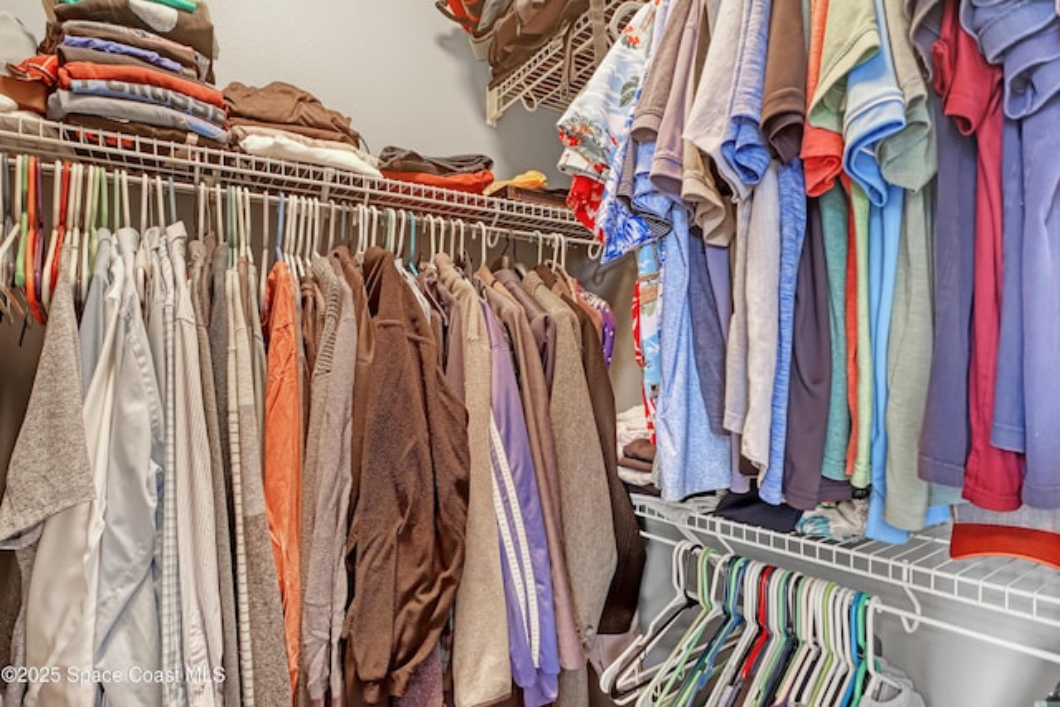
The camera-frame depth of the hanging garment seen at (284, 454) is 51.1 inches.
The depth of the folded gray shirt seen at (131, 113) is 53.3 inches.
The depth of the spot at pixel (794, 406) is 38.8 inches.
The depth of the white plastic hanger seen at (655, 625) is 54.0 inches.
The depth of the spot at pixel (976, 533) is 37.0 inches.
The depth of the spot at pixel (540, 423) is 57.5 inches.
